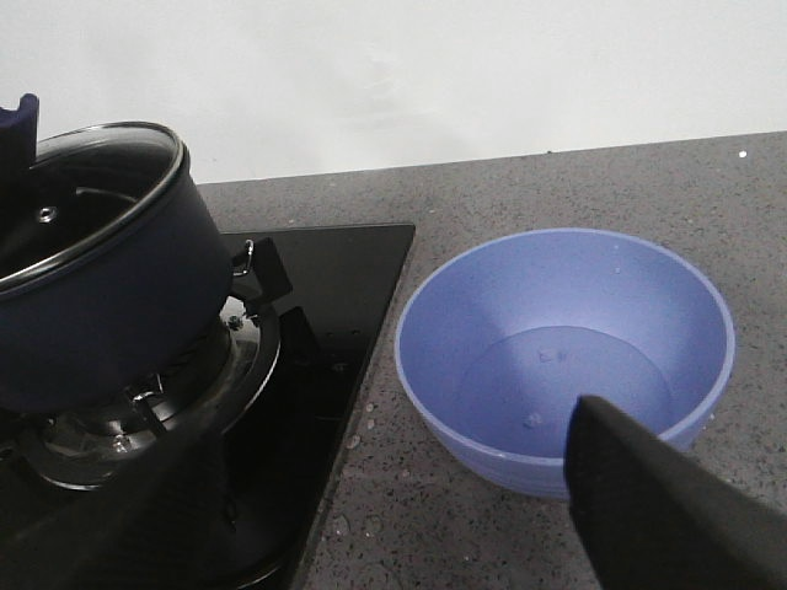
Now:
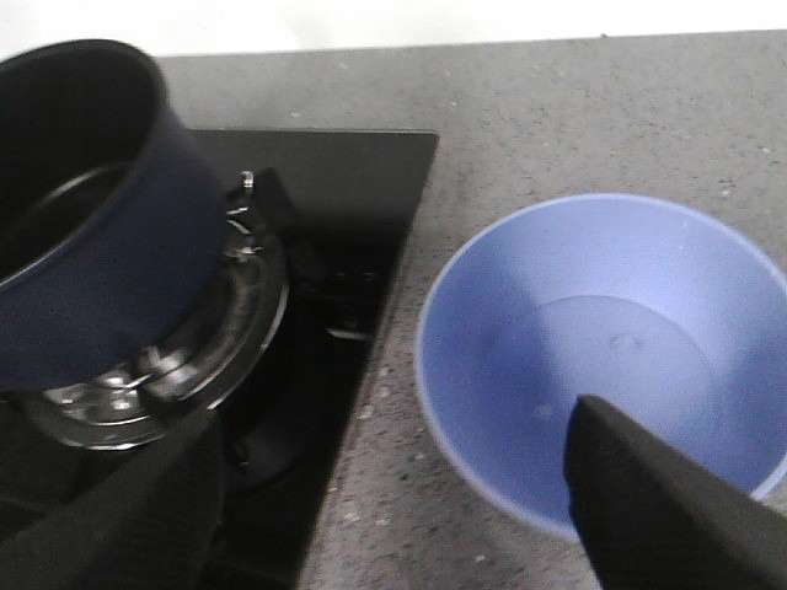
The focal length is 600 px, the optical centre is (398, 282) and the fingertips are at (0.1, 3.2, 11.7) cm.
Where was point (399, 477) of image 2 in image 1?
[385, 493]
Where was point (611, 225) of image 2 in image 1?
[559, 256]
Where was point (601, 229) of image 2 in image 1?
[551, 261]
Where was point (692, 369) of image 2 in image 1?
[644, 376]
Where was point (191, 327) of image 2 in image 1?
[191, 373]
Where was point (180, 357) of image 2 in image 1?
[178, 401]
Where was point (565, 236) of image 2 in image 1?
[520, 270]
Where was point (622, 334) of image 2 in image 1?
[582, 356]
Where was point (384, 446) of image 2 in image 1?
[370, 469]
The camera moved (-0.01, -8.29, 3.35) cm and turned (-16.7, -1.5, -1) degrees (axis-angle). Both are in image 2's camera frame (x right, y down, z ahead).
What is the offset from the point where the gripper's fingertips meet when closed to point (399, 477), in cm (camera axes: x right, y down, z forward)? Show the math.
Match in image 1: (385, 493)
Lens distortion: small
Without the rotation = (385, 493) rotated by (16.7, 1.5, 1) degrees = (399, 310)
Parallax in y = 310 - 477 = -167 px
Pixels from centre = 310 - 282 = 28 px
Depth = (focal length × move down - pixels from centre × move ahead) / parallax = (600 × (-8.29) - 28 × 3.35) / (-167) = (-4974 - 93.8) / (-167) = -5067.8 / (-167) = 30.3 cm
Right of the camera = (x - centre x) × depth / focal length = (399 - 398) × 30.3 / 600 = 0.1 cm
Down from the camera = (y - centre y) × depth / focal length = (477 - 282) × 30.3 / 600 = 9.8 cm
Offset = (right, down, depth) - fingertips = (0.1, 9.8, 30.3) - (0.1, 3.2, 11.7) = (0.0, 6.6, 18.6) cm
Is that point where the fingertips would close? no
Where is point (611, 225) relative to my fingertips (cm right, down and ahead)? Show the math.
Match in image 1: (559, 256)
Lens distortion: small
Without the rotation = (559, 256) rotated by (16.7, 1.5, 1) degrees = (588, 76)
Parallax in y = 76 - 225 = -149 px
Pixels from centre = 76 - 282 = -206 px
Depth = (focal length × move down - pixels from centre × move ahead) / parallax = (600 × (-8.29) - (-206) × 3.35) / (-149) = (-4974 - (-690.1)) / (-149) = -4283.9 / (-149) = 28.8 cm
Right of the camera = (x - centre x) × depth / focal length = (611 - 398) × 28.8 / 600 = 10.2 cm
Down from the camera = (y - centre y) × depth / focal length = (225 - 282) × 28.8 / 600 = -2.7 cm
Offset = (right, down, depth) - fingertips = (10.2, -2.7, 28.8) - (0.1, 3.2, 11.7) = (10.1, -5.9, 17.1) cm
Is that point where the fingertips would close? no
